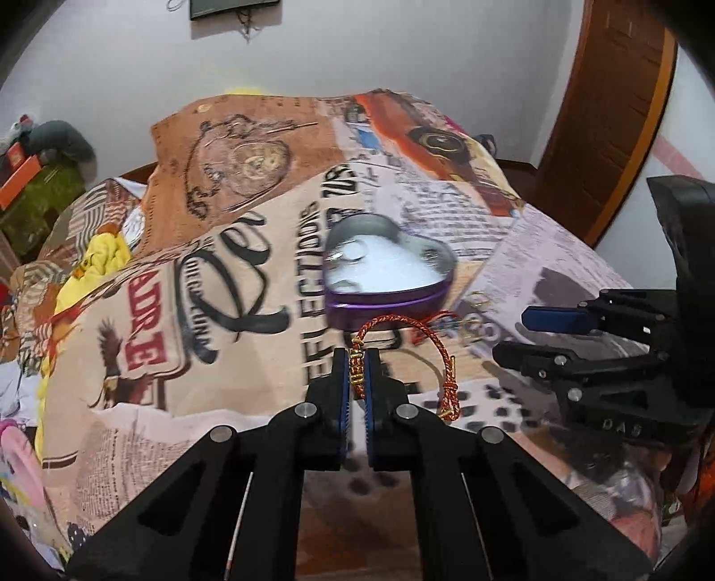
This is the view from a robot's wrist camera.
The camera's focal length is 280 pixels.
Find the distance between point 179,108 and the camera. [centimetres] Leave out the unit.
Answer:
88.6
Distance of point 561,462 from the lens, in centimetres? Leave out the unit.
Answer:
10.0
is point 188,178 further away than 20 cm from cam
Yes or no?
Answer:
yes
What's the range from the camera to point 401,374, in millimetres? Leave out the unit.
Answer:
157
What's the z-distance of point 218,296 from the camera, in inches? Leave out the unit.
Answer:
8.1
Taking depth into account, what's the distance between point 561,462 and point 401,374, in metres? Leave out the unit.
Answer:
0.119
